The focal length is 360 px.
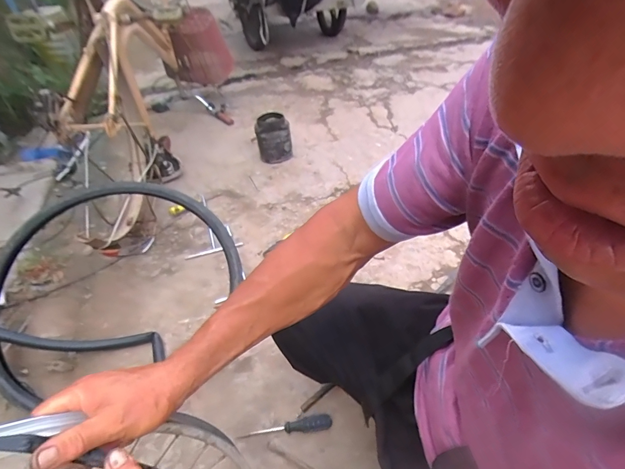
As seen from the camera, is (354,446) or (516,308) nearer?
(516,308)

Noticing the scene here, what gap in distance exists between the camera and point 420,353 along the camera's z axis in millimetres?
460

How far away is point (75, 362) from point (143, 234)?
1.490 ft

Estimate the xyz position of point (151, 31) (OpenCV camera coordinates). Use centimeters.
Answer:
(-63.9, -80.5, 144.5)

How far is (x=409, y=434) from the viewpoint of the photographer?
47.7 centimetres

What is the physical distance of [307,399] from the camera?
2.638 ft

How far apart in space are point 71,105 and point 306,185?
2.581 ft

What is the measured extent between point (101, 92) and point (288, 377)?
224.8cm

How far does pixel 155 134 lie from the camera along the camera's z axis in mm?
1644

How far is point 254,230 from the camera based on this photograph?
4.082ft

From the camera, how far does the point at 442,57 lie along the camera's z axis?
2.461m

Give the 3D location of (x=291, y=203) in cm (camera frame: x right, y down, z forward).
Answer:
(-7.9, -11.5, 134.9)

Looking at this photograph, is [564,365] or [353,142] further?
[353,142]

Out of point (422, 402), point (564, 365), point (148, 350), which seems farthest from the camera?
point (148, 350)

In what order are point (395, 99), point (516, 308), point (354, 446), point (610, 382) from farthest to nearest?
1. point (395, 99)
2. point (354, 446)
3. point (516, 308)
4. point (610, 382)

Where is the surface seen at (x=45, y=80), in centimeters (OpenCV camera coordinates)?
(-162.5, -93.6, 221.4)

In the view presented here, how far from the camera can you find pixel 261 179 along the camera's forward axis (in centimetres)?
147.1

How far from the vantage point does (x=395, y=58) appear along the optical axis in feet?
8.072

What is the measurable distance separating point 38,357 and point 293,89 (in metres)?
1.816

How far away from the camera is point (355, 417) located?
763mm

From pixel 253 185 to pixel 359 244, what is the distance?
1.119 meters

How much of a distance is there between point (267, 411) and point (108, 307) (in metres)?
0.555

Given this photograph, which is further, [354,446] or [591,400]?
[354,446]
